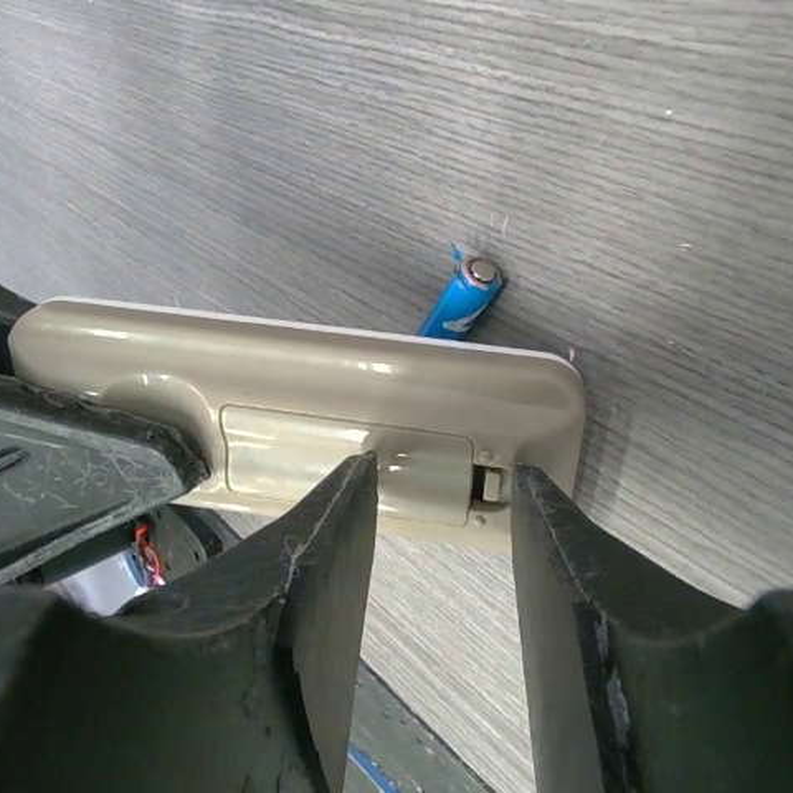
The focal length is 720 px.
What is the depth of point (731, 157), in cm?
12.0
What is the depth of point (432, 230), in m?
0.177
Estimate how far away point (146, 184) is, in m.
0.284
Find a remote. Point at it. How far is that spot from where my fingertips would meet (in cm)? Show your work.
Where the fingertips would meet: pixel (440, 480), depth ≈ 14.9 cm
Remote: pixel (294, 389), depth ≈ 15.2 cm
Ahead = object depth − fingertip depth = 15.2 − 14.9 = 0.3 cm
Right of the fingertips ≈ -3.1 cm
Down from the fingertips ≈ -1.9 cm
Total distance = √(ahead² + right² + down²) = √(0.3² + (-3.1)² + (-1.9)²) = 3.6 cm
